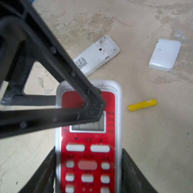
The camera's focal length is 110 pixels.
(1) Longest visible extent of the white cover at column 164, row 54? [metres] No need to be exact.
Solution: approximately 0.05 m
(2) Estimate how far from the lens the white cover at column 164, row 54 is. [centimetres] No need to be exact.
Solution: approximately 19 cm
